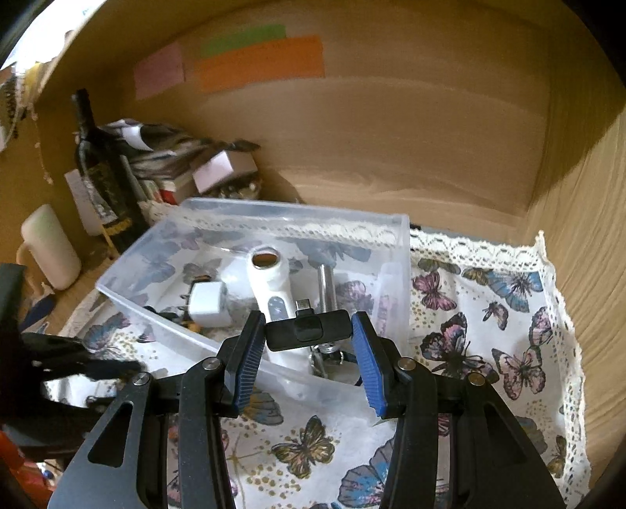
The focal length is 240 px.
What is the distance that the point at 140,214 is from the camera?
31.9 cm

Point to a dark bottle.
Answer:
(98, 165)

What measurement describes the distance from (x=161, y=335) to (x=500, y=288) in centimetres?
34.7

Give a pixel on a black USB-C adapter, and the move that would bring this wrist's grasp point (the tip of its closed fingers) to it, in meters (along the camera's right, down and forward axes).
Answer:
(307, 329), offset (-0.001, -0.002, -0.013)

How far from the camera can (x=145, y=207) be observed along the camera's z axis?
1.044 ft

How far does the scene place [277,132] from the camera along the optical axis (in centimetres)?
31.7

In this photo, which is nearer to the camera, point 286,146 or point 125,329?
point 125,329

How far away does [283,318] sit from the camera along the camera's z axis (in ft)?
0.636

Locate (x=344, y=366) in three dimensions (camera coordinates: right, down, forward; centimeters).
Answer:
(3.0, 8.4, 17.7)

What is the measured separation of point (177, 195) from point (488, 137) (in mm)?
442

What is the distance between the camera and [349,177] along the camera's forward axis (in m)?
0.330

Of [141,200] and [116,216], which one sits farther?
[141,200]

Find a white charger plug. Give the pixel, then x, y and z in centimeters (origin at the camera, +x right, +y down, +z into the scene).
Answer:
[207, 304], at (-8.3, 3.6, 18.7)

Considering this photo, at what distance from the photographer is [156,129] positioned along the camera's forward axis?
285mm

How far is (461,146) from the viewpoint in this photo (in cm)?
24.2

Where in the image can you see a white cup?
(51,247)

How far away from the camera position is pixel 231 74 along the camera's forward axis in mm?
267

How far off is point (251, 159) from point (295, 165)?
2.81 inches

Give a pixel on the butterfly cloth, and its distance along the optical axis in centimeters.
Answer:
[489,313], 19.1 centimeters

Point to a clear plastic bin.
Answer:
[164, 239]

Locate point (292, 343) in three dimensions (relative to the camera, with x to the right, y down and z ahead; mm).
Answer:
(-8, 41, 113)

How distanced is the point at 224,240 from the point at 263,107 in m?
0.202

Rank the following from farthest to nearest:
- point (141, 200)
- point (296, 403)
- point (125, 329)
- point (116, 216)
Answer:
point (141, 200)
point (116, 216)
point (125, 329)
point (296, 403)
